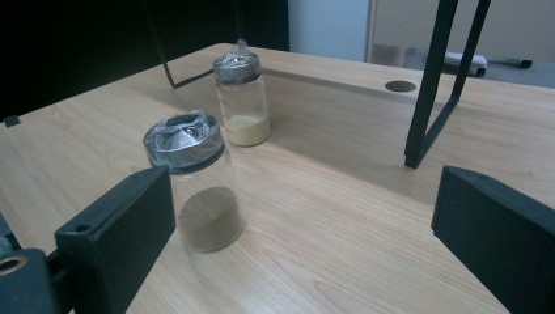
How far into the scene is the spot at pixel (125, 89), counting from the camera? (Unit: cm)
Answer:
62.1 cm
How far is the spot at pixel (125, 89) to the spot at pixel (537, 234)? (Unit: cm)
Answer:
70.1 cm
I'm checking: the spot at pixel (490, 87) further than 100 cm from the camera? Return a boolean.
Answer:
false
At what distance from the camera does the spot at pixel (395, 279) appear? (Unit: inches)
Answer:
8.6 in
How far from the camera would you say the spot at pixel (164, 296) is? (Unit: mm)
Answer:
229 mm
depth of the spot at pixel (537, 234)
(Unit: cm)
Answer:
6.1 cm
